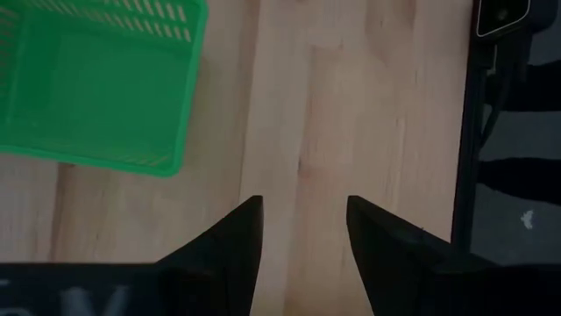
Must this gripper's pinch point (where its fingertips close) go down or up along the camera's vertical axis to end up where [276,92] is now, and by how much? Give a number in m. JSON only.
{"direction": "up", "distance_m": 0.074}

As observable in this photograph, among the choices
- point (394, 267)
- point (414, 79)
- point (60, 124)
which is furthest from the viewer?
point (414, 79)

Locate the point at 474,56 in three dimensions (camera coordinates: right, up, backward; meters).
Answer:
(0.176, 0.095, -0.257)

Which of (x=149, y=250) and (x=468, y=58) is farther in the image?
(x=468, y=58)

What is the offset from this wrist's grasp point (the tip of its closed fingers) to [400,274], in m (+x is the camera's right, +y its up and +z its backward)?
(0.018, -0.008, 0.041)

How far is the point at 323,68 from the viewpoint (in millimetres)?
238

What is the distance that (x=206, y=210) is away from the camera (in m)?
0.222

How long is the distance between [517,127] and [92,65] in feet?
1.203

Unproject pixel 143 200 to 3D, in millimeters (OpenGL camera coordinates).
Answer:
(-106, -30, -215)

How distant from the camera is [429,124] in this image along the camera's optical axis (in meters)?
0.253

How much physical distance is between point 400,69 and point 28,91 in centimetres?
29.2

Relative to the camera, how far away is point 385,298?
0.076 meters

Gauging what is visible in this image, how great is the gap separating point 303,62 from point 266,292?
7.49 inches

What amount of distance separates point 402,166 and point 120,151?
0.230m

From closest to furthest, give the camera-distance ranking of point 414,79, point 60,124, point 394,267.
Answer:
1. point 394,267
2. point 60,124
3. point 414,79

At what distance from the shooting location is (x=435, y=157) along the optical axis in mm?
253

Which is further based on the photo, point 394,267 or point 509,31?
point 509,31

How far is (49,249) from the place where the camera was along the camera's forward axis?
0.203 m

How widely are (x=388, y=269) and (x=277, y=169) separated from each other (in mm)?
162

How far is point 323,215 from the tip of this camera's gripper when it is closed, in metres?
0.132

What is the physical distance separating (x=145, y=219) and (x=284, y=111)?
0.136 m

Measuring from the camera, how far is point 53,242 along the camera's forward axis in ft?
0.669

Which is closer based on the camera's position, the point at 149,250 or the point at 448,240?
the point at 149,250

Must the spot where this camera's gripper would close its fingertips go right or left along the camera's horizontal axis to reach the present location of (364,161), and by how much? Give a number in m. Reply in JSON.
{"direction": "right", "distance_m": 0.060}

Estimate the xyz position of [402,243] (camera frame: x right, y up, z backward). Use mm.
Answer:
(29, -20, -68)

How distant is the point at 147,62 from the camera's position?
0.703 feet

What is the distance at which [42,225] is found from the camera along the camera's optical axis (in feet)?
0.666
